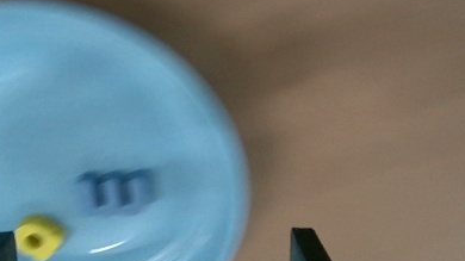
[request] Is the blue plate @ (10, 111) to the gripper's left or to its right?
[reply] Left for the blue plate @ (10, 111).
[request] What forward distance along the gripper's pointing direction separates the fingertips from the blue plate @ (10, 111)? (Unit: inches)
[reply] About 2.7 inches along the axis.
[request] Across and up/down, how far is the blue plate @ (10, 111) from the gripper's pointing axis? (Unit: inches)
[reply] Go 3.0 inches to the left and 1.3 inches up.
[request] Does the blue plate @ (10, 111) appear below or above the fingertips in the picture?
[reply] In the picture, the blue plate @ (10, 111) is above the fingertips.
